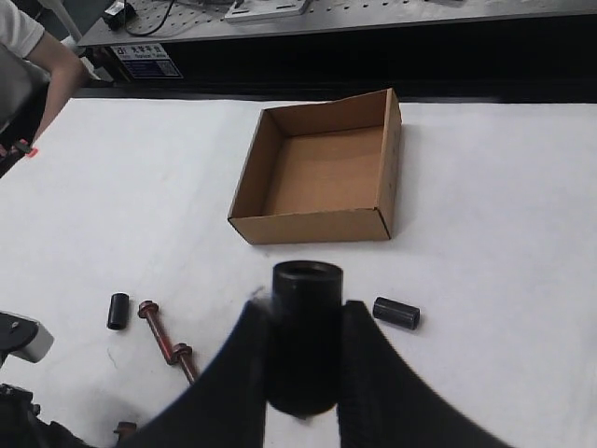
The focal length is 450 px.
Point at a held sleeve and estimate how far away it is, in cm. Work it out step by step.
Location: (306, 350)
Endpoints: (299, 416), (308, 260)
Apparent span = √((308 - 299)² + (416 - 260)²) = 156 px
True span ≈ 3.6 cm
Distance = focal length × true span / apparent span = 450 × 3.6 / 156 = 10.4 cm
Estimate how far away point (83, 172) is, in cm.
64.5
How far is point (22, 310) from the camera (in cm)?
53.1
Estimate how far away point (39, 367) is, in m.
0.474
